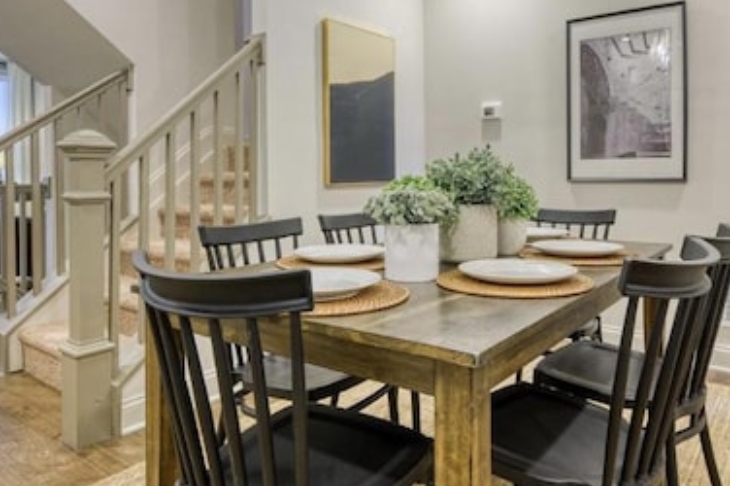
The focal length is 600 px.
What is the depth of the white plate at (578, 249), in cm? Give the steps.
Edges: (532, 248), (624, 248)
Actual size ≈ 29.4 cm
Apparent size = 624 - 532 = 92 px
Distance = focal length · actual size / apparent size = 600 · 29.4 / 92 = 191.7 cm
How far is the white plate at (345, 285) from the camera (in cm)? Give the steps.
Edges: (310, 280), (380, 280)
Actual size ≈ 16.6 cm
Apparent size = 380 - 310 = 70 px
Distance = focal length · actual size / apparent size = 600 · 16.6 / 70 = 142.3 cm
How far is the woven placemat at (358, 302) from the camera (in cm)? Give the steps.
Edges: (309, 315), (406, 287)
Actual size ≈ 22.0 cm
Apparent size = √((406 - 309)² + (315 - 287)²) = 101 px
Distance = focal length · actual size / apparent size = 600 · 22.0 / 101 = 130.7 cm
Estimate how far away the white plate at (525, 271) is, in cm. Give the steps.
Edges: (459, 271), (577, 271)
Actual size ≈ 30.3 cm
Apparent size = 577 - 459 = 118 px
Distance = focal length · actual size / apparent size = 600 · 30.3 / 118 = 154.1 cm
